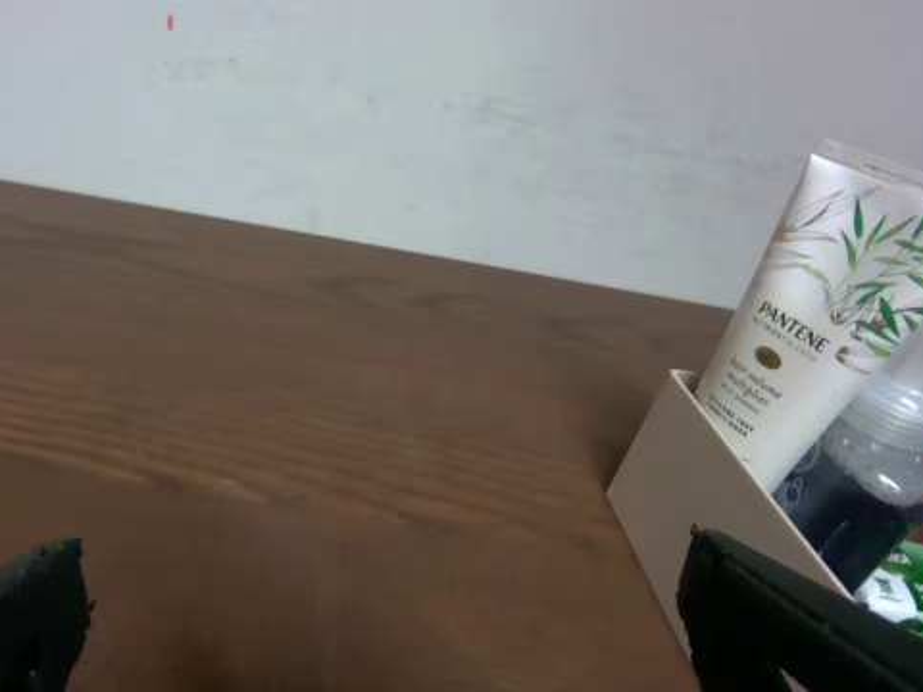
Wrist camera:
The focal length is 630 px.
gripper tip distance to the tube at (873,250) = 9.7 inches.
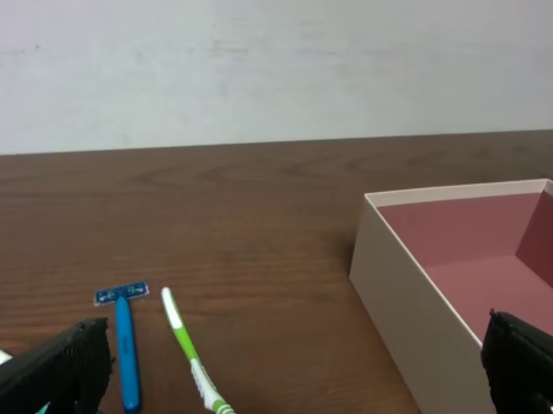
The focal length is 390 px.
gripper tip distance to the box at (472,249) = 13.6 inches.
